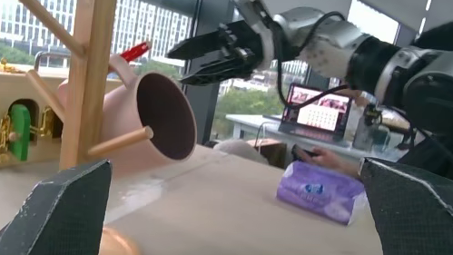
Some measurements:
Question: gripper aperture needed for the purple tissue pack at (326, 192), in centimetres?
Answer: Just about 11 cm.

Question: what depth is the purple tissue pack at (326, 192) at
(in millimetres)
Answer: 554 mm.

